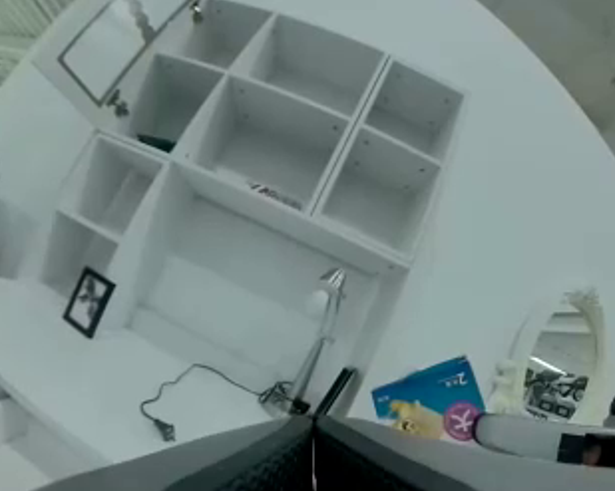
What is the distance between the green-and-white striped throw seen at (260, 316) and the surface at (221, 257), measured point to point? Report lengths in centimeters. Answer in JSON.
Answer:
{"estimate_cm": null}
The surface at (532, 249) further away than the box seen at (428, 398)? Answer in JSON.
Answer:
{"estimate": true}
